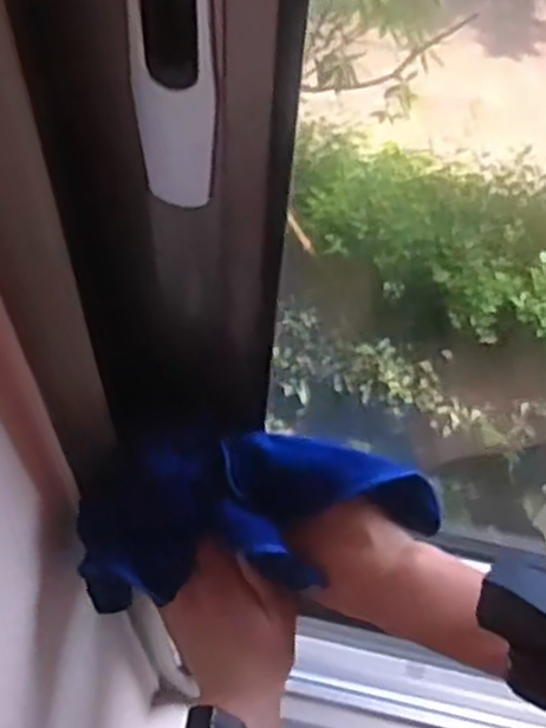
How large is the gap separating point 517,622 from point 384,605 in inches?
4.64

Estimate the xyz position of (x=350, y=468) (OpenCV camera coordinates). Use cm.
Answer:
(4.3, 5.9, 47.0)

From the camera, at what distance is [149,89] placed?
0.29 metres

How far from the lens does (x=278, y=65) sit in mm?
271

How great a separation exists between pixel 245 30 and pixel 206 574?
32.3 cm

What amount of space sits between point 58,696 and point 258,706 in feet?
0.54

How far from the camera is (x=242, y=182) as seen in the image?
314 millimetres

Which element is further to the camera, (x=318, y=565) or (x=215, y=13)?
(x=318, y=565)

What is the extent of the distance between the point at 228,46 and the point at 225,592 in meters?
0.33

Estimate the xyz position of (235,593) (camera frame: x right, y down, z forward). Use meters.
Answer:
(-0.023, 0.140, 0.499)

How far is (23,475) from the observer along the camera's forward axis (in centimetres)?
41.8

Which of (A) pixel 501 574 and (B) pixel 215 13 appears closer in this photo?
(B) pixel 215 13

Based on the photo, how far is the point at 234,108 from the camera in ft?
0.94

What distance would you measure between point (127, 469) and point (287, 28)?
0.808ft

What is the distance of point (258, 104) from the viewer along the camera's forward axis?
284 millimetres

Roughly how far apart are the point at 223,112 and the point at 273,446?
0.713ft

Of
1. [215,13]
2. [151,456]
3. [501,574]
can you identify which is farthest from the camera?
[151,456]

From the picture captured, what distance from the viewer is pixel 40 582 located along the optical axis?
480 mm

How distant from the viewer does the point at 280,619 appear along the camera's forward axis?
501 millimetres

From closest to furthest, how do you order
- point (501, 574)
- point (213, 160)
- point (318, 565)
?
point (213, 160) < point (501, 574) < point (318, 565)

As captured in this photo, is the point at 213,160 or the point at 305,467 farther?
the point at 305,467

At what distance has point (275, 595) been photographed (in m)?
0.50

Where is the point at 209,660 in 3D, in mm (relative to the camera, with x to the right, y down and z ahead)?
(-39, 184, 504)
